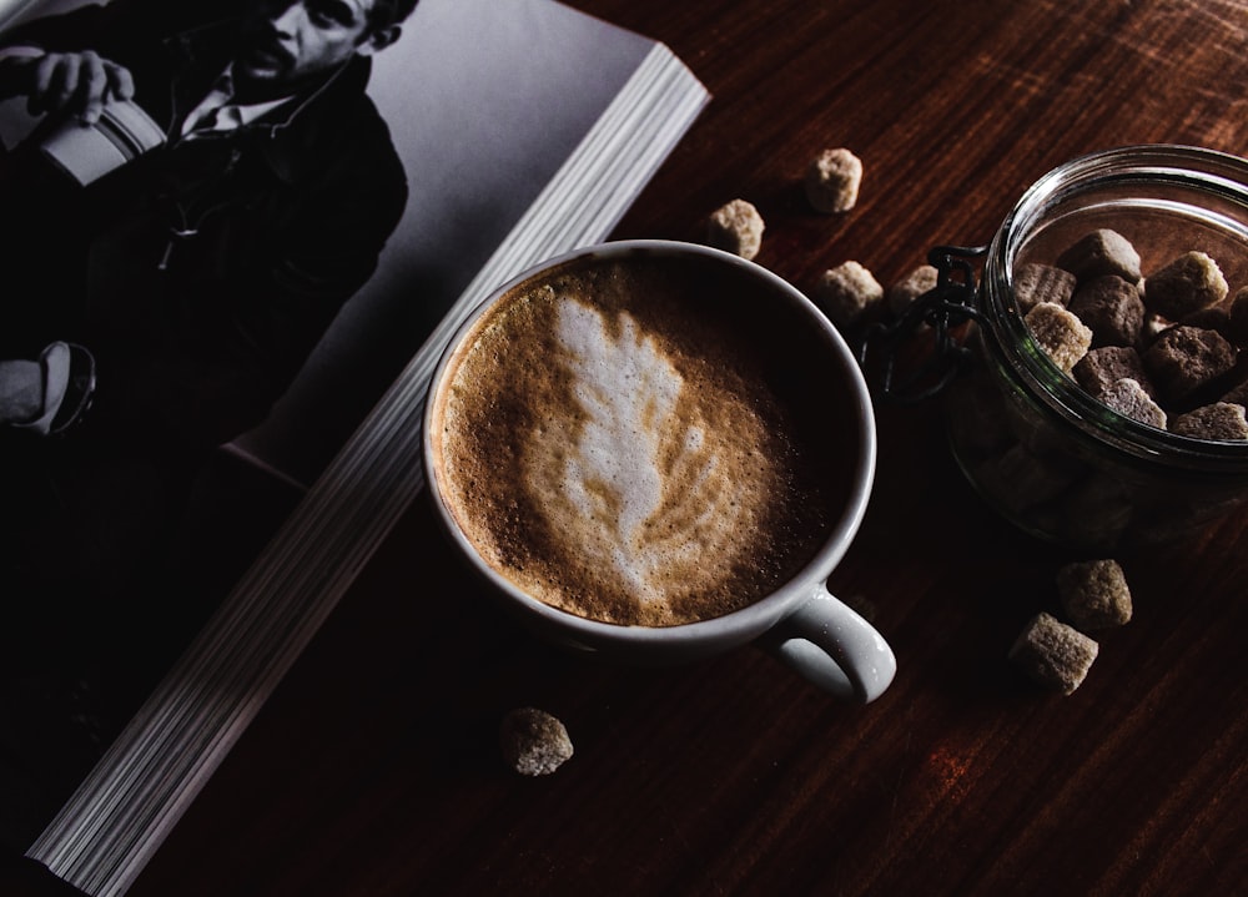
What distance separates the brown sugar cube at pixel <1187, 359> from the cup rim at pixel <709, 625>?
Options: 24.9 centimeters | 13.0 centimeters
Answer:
13.0 centimeters
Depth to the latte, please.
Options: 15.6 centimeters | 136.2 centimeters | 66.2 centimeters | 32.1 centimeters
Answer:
32.1 centimeters
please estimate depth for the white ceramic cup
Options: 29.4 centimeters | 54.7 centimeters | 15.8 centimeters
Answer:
29.4 centimeters
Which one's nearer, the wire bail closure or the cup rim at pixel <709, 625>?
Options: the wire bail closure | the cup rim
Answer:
the cup rim
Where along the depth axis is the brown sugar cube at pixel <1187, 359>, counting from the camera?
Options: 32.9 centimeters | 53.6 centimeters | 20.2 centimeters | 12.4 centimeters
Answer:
32.9 centimeters
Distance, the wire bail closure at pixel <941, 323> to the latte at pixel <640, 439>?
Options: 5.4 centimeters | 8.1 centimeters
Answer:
8.1 centimeters
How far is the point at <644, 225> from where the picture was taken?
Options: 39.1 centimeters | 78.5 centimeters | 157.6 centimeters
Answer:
39.1 centimeters
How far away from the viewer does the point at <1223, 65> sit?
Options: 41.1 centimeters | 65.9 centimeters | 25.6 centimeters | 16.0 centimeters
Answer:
41.1 centimeters
